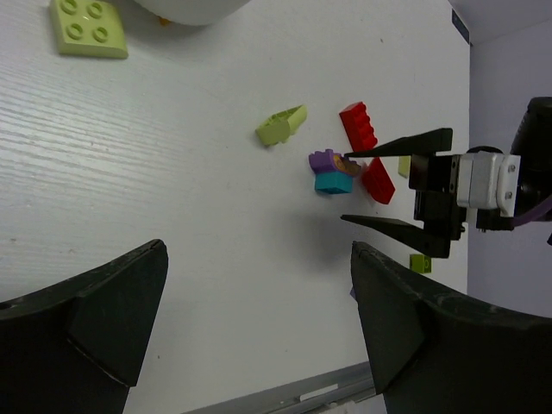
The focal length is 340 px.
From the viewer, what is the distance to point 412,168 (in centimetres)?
38.2

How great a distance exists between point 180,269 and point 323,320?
0.208 meters

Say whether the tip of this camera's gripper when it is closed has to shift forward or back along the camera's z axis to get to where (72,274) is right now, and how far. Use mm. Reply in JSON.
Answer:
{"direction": "forward", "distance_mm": 86}

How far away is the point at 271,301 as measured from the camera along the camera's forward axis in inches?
14.12

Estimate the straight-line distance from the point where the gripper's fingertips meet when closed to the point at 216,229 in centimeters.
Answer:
17.2

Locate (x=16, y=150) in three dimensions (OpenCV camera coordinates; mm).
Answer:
(-163, -39, 216)

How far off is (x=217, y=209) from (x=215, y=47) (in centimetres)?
15.3

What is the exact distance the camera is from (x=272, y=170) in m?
0.364

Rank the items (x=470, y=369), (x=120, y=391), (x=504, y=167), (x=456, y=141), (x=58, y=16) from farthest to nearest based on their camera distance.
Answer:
(x=456, y=141) → (x=504, y=167) → (x=58, y=16) → (x=120, y=391) → (x=470, y=369)

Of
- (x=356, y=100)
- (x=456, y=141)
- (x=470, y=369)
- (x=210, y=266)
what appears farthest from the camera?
(x=456, y=141)

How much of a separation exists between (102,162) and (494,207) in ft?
0.970

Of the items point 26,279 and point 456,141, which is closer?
point 26,279

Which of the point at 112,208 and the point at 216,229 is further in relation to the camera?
the point at 216,229

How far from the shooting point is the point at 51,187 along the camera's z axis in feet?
0.750

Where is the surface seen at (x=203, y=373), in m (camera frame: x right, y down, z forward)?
(-0.060, 0.147, 0.303)

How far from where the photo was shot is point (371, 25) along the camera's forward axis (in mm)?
502

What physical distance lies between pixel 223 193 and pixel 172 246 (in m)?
0.070

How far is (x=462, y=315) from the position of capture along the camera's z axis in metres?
0.068

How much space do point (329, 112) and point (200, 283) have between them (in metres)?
0.268

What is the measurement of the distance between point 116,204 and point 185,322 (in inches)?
4.58

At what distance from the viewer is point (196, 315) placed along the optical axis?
29.9cm

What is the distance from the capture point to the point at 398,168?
54.6 cm

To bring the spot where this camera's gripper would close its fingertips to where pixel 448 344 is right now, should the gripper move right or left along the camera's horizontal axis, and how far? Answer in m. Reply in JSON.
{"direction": "right", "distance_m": 0.041}

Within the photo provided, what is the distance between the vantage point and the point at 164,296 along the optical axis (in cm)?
28.1

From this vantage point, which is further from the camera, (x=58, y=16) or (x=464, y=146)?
(x=464, y=146)

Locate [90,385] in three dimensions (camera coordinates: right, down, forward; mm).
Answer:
(-47, 46, 88)

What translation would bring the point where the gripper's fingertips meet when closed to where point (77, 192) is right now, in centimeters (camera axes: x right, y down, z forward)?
(-13.2, -2.9, 9.0)
